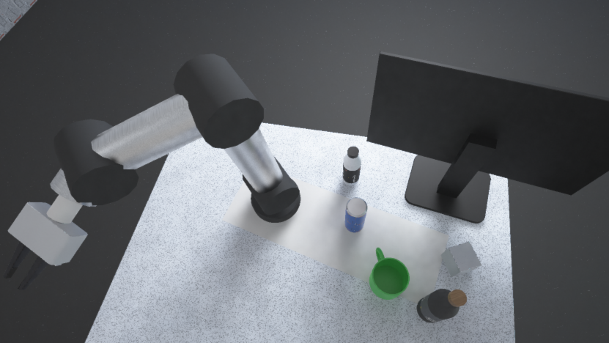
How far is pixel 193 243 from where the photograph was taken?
978 millimetres

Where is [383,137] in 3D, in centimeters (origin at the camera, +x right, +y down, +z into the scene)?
(20.4, -8.7, 88.2)

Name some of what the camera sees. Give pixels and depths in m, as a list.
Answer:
- box (460,259): 0.828 m
- monitor (488,119): 0.698 m
- bottle (440,305): 0.698 m

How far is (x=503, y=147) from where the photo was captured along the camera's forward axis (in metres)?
0.754

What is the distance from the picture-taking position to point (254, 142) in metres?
0.667

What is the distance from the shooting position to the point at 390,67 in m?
0.672

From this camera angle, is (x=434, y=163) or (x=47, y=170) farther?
(x=47, y=170)

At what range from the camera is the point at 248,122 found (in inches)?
22.69

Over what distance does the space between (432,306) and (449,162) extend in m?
0.358

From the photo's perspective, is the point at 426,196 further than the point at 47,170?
No

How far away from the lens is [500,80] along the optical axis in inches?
23.91

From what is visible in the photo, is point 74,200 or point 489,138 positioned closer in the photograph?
point 74,200

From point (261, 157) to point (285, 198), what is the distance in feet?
0.677

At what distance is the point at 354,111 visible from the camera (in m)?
1.997

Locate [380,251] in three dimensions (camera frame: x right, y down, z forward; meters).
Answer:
(0.190, 0.200, 0.855)

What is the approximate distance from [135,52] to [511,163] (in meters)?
2.400

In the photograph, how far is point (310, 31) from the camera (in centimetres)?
232.7

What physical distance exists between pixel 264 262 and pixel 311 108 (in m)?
1.266
